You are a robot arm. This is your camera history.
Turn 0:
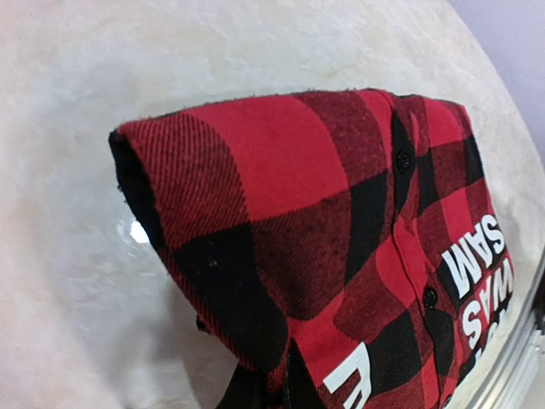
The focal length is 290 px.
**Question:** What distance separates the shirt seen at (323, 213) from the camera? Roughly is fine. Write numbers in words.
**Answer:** three inches

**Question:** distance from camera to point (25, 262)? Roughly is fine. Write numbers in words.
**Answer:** five inches

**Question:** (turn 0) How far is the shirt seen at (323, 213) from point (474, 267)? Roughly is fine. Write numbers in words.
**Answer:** seven inches

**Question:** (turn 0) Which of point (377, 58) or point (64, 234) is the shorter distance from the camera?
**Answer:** point (64, 234)

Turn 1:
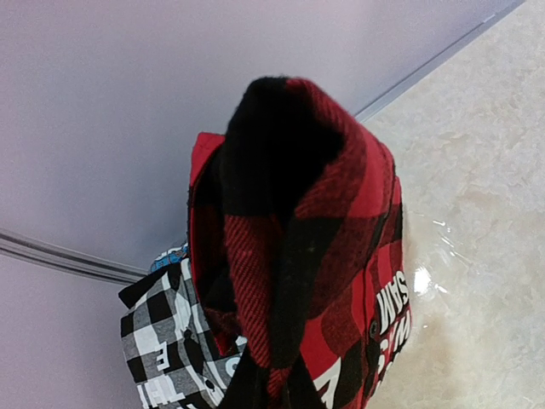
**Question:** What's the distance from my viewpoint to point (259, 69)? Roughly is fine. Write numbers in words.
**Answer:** thirteen inches

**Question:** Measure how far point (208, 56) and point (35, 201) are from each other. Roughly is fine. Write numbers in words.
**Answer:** thirteen inches

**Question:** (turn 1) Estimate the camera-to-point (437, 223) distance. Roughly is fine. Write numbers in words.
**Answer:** thirteen inches

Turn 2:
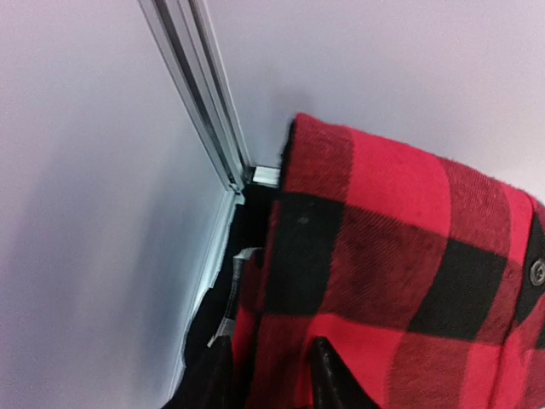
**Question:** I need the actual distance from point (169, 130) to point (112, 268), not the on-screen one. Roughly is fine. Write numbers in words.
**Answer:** five inches

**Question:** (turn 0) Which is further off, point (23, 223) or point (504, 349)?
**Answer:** point (504, 349)

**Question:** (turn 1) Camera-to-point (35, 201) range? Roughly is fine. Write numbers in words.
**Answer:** thirteen inches

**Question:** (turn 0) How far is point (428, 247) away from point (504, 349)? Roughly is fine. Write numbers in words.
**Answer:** nine inches

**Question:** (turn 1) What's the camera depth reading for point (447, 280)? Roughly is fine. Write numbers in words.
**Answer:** twelve inches

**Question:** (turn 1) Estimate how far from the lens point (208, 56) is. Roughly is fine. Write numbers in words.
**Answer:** twelve inches

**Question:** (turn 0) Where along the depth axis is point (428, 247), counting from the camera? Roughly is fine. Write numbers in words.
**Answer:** six inches

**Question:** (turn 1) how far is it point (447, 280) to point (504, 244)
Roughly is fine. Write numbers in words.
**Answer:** four inches

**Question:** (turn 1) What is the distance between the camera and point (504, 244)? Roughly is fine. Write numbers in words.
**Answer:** eleven inches

